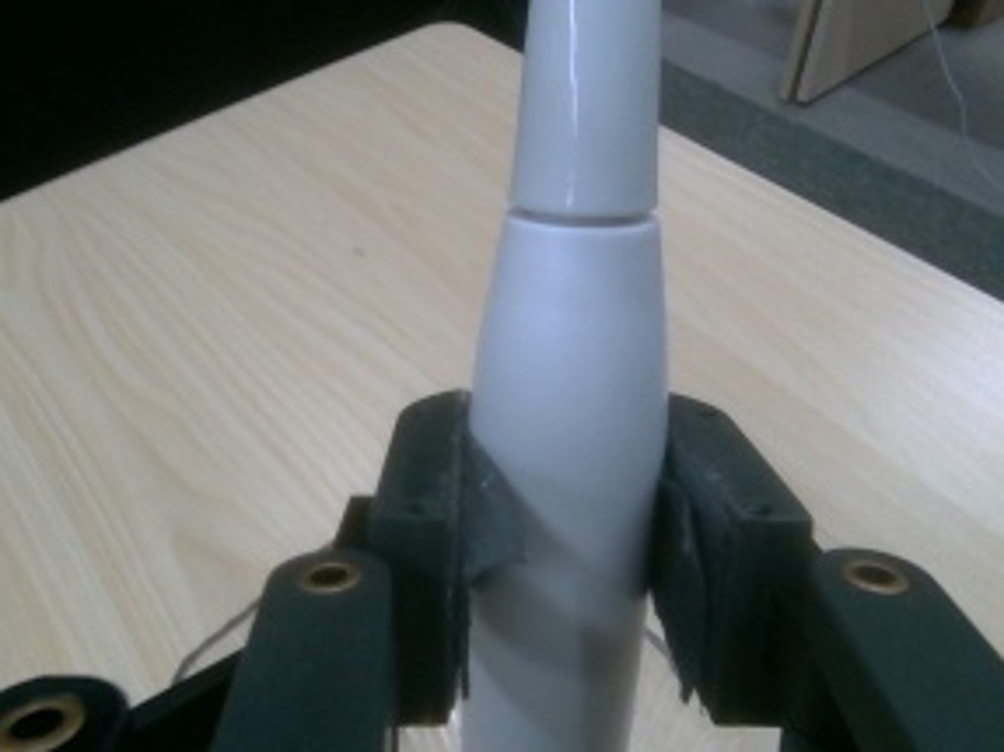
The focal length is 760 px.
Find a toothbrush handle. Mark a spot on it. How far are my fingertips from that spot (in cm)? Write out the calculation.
Where the fingertips would meet: pixel (544, 446), depth: about 11.2 cm
Toothbrush handle: pixel (568, 417), depth: about 8.4 cm
Ahead = object depth - fingertip depth = 8.4 - 11.2 = -2.8 cm
Right of the fingertips: about 0.0 cm
Down from the fingertips: about -0.5 cm
Distance = sqrt(ahead^2 + right^2 + down^2) = sqrt((-2.8)^2 + 0.0^2 + (-0.5)^2) = 2.8 cm
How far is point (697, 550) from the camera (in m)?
0.081
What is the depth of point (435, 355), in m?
0.353
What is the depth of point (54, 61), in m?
0.530
